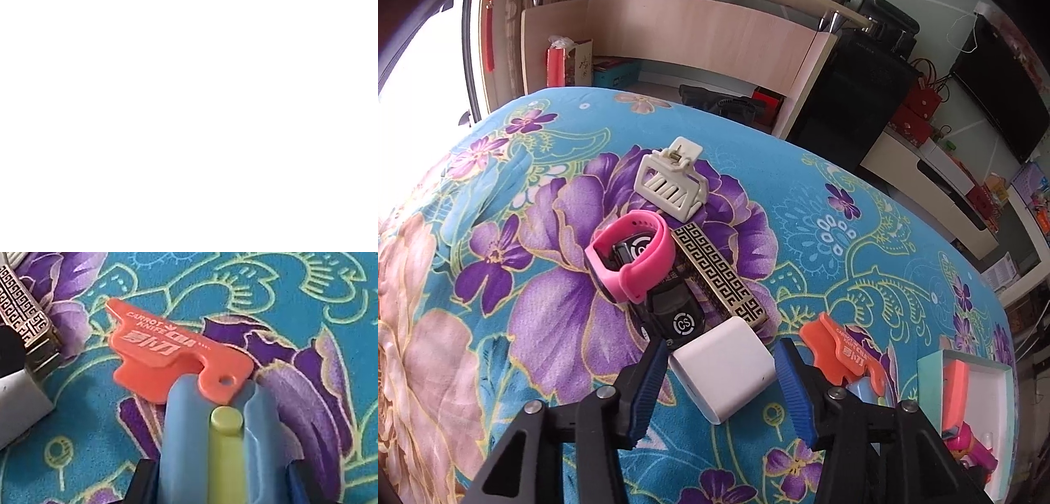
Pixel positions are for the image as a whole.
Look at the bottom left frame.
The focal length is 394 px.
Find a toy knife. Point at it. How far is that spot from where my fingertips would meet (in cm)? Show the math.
Where the fingertips would meet: pixel (222, 478), depth ≈ 12.9 cm
Toy knife: pixel (214, 479), depth ≈ 10.9 cm
Ahead = object depth − fingertip depth = 10.9 − 12.9 = -2.0 cm
Right of the fingertips ≈ -0.3 cm
Down from the fingertips ≈ -0.5 cm
Straight-line distance = √(ahead² + right² + down²) = √((-2.0)² + (-0.3)² + (-0.5)²) = 2.1 cm
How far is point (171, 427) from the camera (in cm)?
12.2
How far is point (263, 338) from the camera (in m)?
0.170
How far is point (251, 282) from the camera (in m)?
0.188
